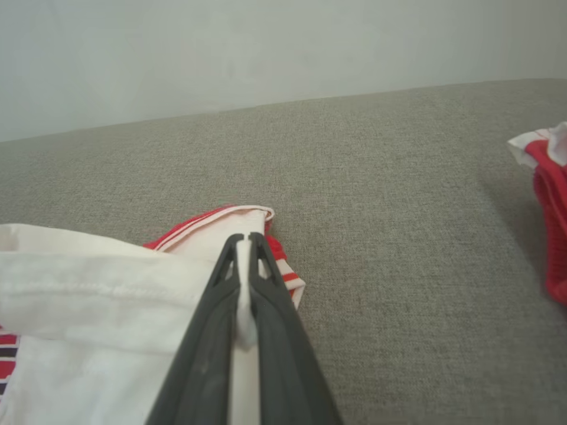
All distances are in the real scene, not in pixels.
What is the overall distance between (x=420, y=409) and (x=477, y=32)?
1.426ft

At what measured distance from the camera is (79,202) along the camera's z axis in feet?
0.657

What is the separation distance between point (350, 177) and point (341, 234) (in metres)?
0.052

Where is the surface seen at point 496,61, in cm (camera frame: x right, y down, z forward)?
(26.7, -19.0, 39.5)

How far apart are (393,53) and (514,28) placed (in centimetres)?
13.4

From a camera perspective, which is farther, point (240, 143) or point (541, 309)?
point (240, 143)

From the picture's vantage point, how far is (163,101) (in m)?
0.490

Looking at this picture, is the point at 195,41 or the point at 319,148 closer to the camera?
the point at 319,148

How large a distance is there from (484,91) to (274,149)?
0.218 m

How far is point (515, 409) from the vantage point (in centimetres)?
10.6

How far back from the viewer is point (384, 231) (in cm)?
16.9

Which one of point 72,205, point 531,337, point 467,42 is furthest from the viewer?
point 467,42

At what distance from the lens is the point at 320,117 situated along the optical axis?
0.281 metres

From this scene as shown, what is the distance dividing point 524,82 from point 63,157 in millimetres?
447

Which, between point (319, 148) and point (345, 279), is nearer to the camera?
point (345, 279)

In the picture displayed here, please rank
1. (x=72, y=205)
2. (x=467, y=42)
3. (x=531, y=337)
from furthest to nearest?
(x=467, y=42)
(x=72, y=205)
(x=531, y=337)

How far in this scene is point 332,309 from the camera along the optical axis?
0.450ft

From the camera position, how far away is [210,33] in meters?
0.414

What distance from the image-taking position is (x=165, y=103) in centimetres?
49.3

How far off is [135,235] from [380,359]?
6.05 inches

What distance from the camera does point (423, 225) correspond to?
17.0 cm

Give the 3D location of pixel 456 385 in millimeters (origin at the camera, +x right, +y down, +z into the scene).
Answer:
(68, 68, 113)

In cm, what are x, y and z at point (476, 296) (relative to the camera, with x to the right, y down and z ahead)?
(8.9, 3.9, 13.7)
